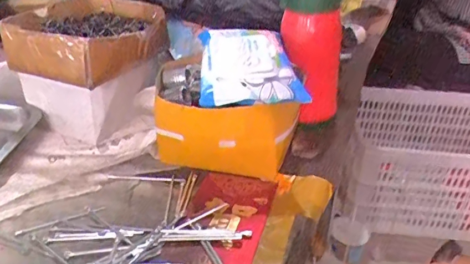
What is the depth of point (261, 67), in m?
0.477
